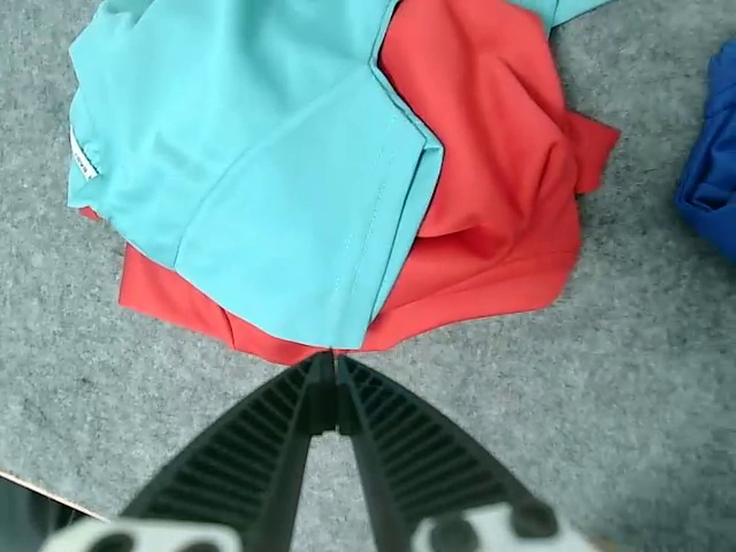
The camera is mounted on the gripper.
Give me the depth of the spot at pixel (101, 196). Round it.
26 centimeters.
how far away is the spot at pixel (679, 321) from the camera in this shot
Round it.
25 centimeters.
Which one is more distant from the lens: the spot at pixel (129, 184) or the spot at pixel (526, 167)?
The spot at pixel (129, 184).
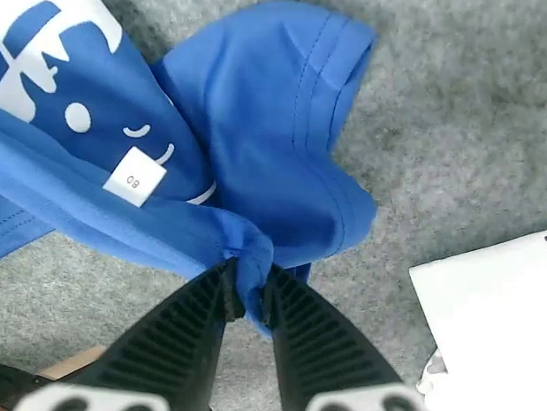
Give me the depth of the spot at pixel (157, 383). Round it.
8 centimeters.
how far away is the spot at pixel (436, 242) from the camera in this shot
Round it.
21 centimeters.
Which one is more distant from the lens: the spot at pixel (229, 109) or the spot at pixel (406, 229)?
The spot at pixel (406, 229).
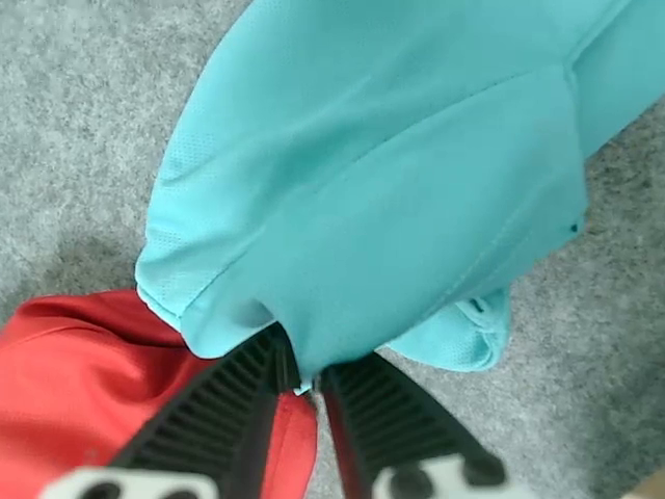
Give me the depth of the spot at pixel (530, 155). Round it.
13 centimeters.
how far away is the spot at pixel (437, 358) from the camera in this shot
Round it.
16 centimeters.
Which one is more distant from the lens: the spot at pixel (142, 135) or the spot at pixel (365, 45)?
The spot at pixel (142, 135).
